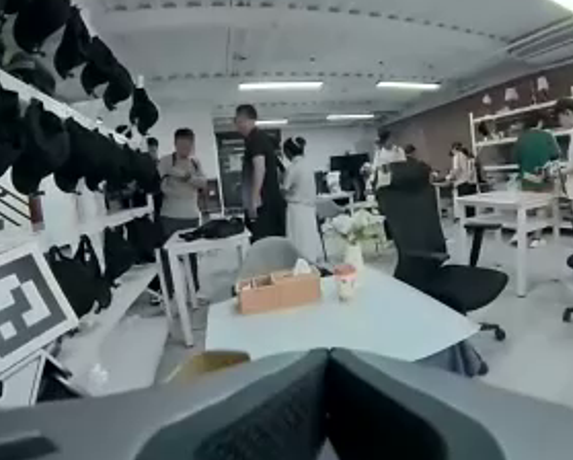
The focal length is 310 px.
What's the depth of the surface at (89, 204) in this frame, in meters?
About 2.24 metres.
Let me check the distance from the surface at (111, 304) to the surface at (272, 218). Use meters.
About 1.47 metres.
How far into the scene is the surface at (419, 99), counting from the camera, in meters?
About 5.04 metres.
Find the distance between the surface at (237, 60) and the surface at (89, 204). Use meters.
About 3.07 metres.
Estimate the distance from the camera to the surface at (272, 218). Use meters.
About 2.62 metres.
